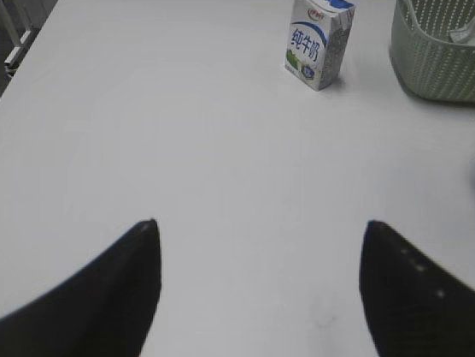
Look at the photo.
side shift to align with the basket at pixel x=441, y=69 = Right 0.206 meters
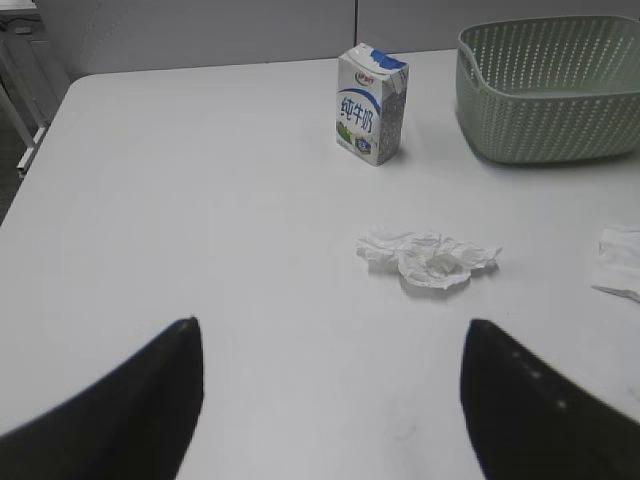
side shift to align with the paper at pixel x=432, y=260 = Right 0.091 meters
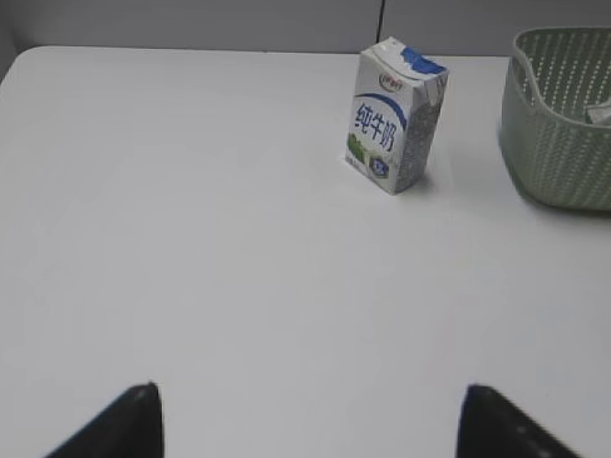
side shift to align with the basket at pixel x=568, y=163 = Right 0.202 meters
